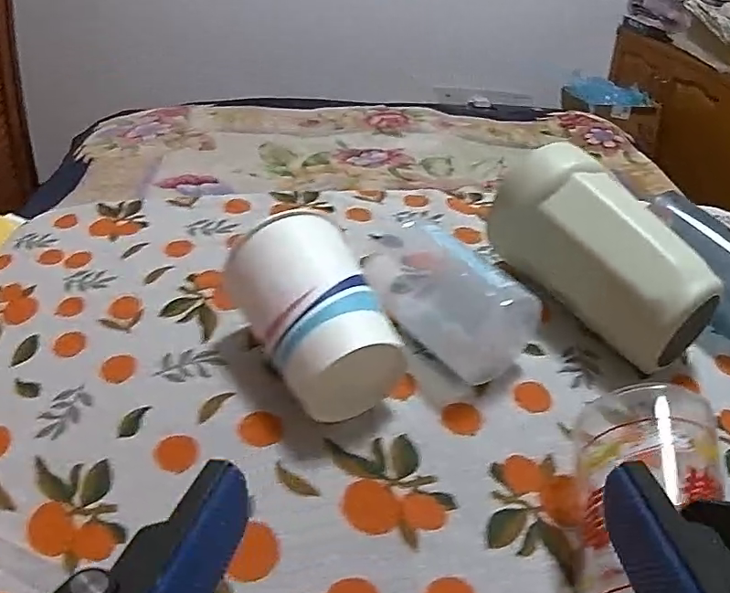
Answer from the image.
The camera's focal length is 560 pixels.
Q1. what is the distance from camera to the surface at (37, 248) minus the distance to the surface at (167, 542)
(Unit: cm)
A1. 28.0

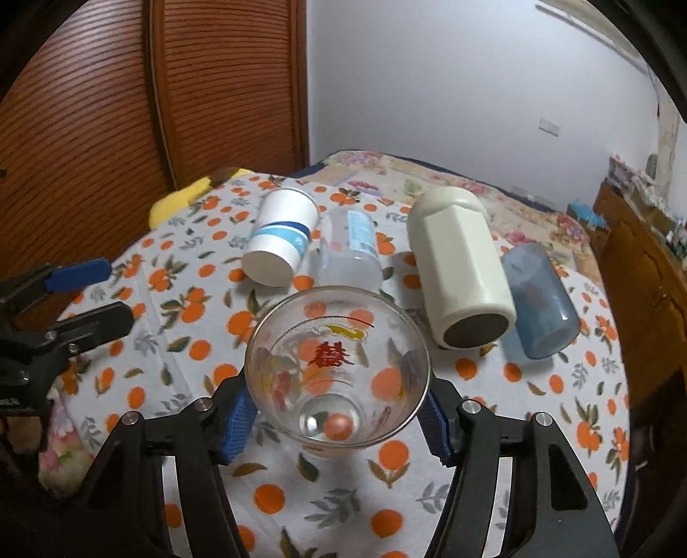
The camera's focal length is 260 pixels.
Q2. what is the distance from camera to the surface at (271, 166) minus the distance to the surface at (199, 204)
(Unit: cm)
A2. 71.9

